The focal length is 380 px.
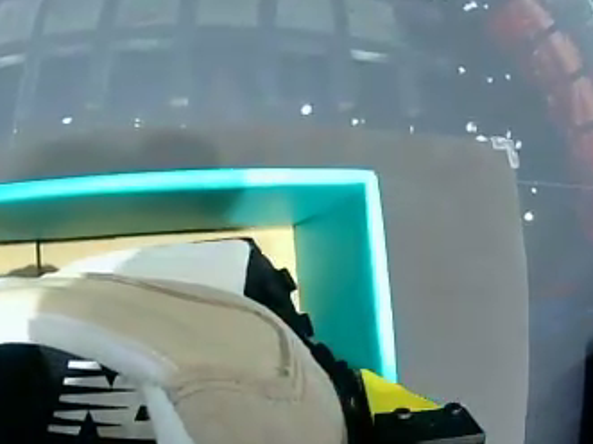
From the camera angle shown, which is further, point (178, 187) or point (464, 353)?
point (464, 353)

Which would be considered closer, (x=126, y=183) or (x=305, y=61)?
(x=126, y=183)

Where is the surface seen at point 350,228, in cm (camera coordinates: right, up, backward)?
(2.9, -0.3, -20.4)

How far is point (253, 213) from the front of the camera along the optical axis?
0.242 m

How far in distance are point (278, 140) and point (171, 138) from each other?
0.094 m

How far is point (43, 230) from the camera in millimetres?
217

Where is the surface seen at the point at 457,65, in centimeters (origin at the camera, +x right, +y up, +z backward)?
(19.6, 19.8, -41.4)

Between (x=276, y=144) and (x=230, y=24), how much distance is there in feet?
0.443

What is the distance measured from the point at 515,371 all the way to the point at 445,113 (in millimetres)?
312

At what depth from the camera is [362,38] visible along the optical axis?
14.76 inches

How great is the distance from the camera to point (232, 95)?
0.326 m

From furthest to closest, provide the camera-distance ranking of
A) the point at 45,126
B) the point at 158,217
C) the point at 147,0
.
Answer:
the point at 147,0 > the point at 45,126 > the point at 158,217

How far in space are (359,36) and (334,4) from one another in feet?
0.163

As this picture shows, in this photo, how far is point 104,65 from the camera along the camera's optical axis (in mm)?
294

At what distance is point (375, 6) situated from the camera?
0.390 m

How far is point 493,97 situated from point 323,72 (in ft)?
0.786

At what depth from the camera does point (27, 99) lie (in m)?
0.270

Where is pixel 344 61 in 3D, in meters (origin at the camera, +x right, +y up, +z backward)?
(0.047, 0.164, -0.362)

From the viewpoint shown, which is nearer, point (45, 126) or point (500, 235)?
point (45, 126)

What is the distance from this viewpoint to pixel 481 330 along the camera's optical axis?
1.185 ft

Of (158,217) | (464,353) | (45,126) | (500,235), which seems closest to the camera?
(158,217)

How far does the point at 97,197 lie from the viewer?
0.517 feet

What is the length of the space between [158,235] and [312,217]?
0.393ft
